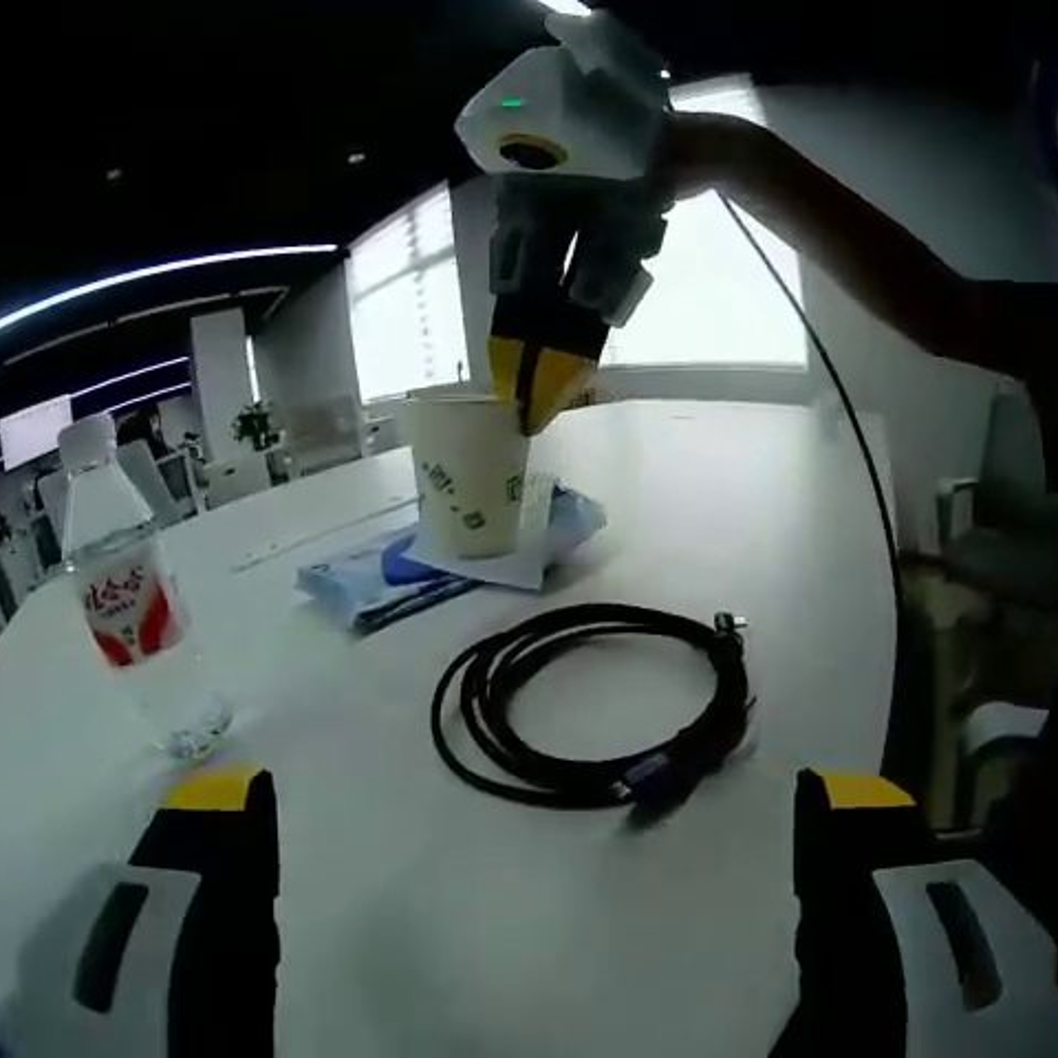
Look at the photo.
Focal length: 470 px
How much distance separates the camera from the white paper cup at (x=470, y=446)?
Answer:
The white paper cup at (x=470, y=446) sits about 21.5 centimeters away.
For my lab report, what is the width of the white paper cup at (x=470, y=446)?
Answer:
5.4 centimeters or so.
